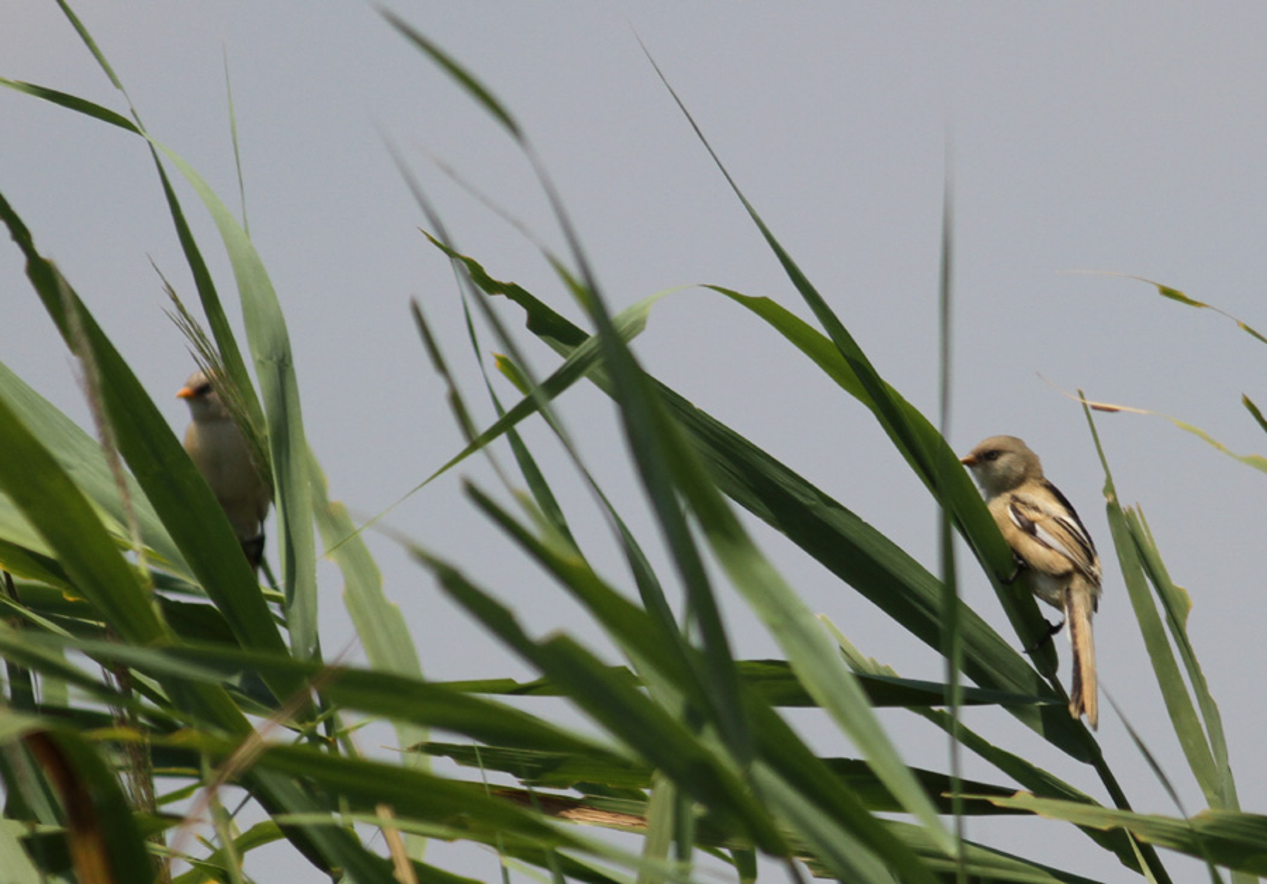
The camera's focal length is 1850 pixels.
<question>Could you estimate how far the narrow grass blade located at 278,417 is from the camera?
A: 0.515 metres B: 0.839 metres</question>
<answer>B</answer>
